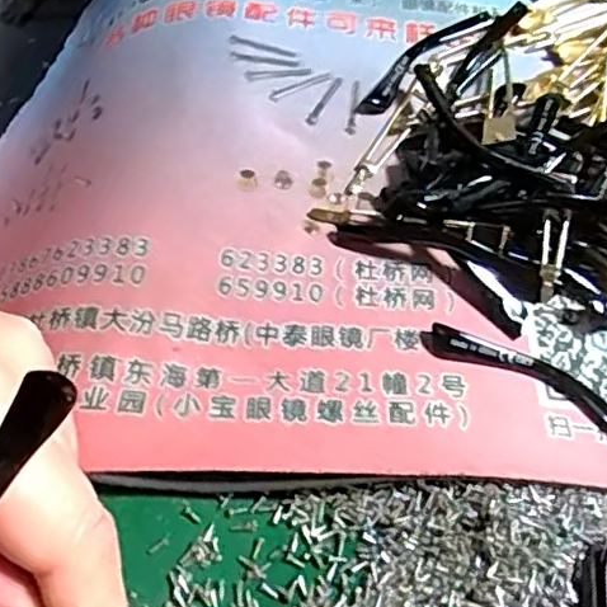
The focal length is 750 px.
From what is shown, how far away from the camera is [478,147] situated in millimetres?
260

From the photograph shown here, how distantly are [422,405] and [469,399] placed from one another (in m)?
0.015

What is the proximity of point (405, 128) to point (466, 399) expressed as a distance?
0.335 feet

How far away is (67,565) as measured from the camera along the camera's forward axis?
0.158 m

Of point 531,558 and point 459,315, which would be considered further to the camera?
point 459,315

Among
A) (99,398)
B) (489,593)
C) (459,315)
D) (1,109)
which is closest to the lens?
(489,593)

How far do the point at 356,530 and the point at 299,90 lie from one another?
15.2 centimetres

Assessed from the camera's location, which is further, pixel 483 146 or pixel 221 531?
pixel 483 146

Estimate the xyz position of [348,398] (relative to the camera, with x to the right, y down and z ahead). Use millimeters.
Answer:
(13, 28, 228)

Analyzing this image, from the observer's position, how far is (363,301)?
24.5cm

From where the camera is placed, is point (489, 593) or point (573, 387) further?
point (573, 387)

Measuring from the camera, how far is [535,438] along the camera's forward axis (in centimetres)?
22.3

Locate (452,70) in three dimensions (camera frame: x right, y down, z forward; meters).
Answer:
(0.058, -0.091, 0.289)

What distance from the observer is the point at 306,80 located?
273mm

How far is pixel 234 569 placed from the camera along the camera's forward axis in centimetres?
20.9

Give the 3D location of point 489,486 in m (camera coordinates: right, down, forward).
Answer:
(0.051, 0.050, 0.213)

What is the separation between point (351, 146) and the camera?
0.269m

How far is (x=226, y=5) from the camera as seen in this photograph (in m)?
0.287

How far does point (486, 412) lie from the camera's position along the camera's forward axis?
0.747 ft

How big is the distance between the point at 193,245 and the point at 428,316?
7.9cm

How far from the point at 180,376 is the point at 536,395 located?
4.25 inches

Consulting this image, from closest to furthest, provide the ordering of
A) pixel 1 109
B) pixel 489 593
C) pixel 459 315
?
1. pixel 489 593
2. pixel 459 315
3. pixel 1 109

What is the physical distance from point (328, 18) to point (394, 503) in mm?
184
